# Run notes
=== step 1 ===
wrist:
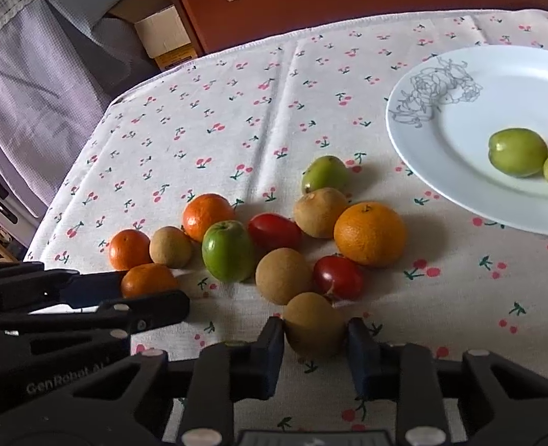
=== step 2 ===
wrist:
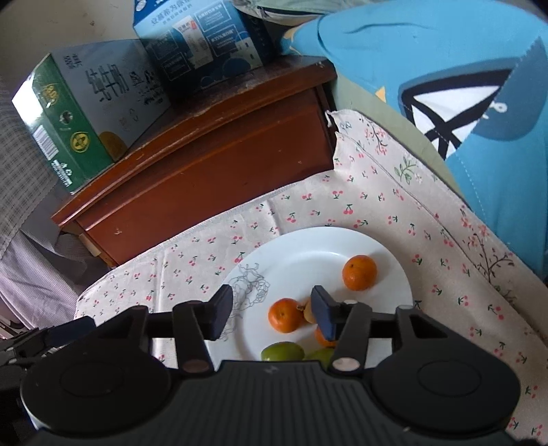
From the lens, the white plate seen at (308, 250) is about 28.4 centimeters away.
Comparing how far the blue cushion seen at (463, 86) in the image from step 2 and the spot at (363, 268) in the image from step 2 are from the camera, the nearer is the blue cushion seen at (463, 86) in the image from step 2.
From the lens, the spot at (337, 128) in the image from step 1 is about 26.6 centimeters away.
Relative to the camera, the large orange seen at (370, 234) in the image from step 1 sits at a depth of 17.0 centimeters.
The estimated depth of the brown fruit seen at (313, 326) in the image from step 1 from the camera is 13.5 centimeters.
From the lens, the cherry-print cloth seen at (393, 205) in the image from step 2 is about 26.6 centimeters away.
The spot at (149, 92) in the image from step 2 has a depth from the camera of 41.9 centimeters.
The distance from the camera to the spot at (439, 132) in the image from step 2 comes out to 14.0 centimeters.
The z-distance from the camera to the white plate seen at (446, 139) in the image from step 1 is 21.7 centimeters.
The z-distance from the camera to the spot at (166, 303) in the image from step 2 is 31.7 centimeters.
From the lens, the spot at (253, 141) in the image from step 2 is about 33.0 centimeters away.
